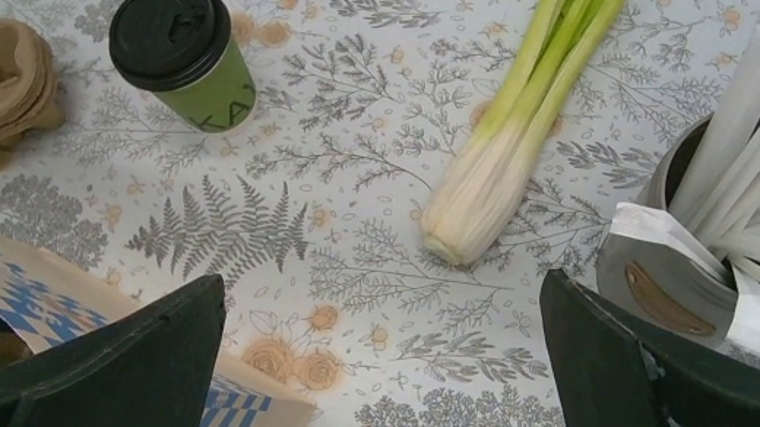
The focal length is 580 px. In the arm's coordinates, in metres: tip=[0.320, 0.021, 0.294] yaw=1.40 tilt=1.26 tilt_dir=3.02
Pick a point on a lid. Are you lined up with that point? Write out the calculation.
Lid: pixel (171, 31)
Going straight down, the gripper lands at: (439, 389)
Gap right in the picture ≈ -0.177 m
Gap up in the picture ≈ 0.233 m
Picture right, in the arm's axes = (cos(yaw), sin(yaw)) = (cos(1.40), sin(1.40)) = (0.170, 0.985)
Picture up, in the arm's axes = (-sin(yaw), cos(yaw)) = (-0.985, 0.170)
Move = gap right * picture right + gap up * picture up = -0.177 * (0.170, 0.985) + 0.233 * (-0.985, 0.170) = (-0.260, -0.135) m
New position = tip + move = (0.320, 0.021) + (-0.260, -0.135) = (0.060, -0.114) m
Length of the move = sqrt((-0.260)^2 + (-0.135)^2) = 0.293 m
Lined up (within 0.02 m)? 0.293 >= 0.02, so no
